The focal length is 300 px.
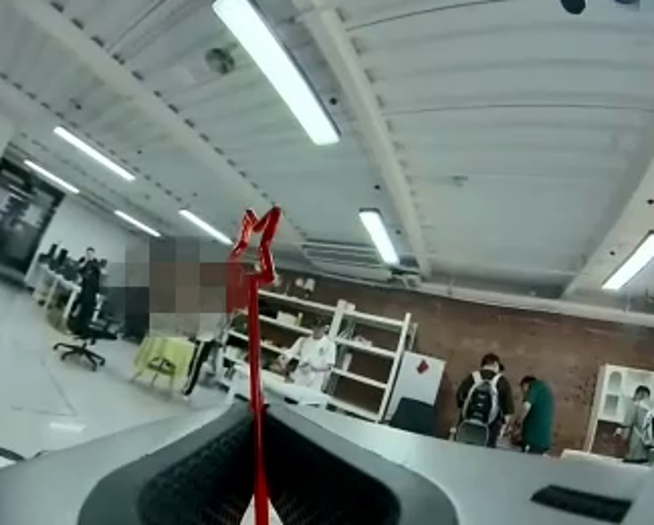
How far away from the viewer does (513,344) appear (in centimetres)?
397.9

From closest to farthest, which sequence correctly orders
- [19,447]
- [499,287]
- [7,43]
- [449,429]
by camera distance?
1. [19,447]
2. [7,43]
3. [449,429]
4. [499,287]

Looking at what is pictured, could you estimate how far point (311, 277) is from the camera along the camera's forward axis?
5.28 metres

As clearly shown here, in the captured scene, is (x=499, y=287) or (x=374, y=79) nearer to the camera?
(x=374, y=79)

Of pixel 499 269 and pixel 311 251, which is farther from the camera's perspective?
pixel 311 251

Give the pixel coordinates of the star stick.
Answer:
[255, 338]

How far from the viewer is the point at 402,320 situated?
460.6 centimetres

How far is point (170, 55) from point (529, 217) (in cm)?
359.2

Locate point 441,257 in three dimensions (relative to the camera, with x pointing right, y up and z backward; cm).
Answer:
(161.2, 6.5, -433.4)

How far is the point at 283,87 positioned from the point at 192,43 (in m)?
0.95

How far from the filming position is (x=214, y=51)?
58.36 inches

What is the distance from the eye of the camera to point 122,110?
2750mm

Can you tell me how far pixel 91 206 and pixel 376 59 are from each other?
5230 mm

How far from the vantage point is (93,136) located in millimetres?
3400

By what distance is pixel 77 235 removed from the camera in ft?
13.85

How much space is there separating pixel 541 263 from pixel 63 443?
4992 millimetres

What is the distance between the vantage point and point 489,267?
4.21m

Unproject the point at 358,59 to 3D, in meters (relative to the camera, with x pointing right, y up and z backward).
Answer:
(0.248, 1.293, -1.770)
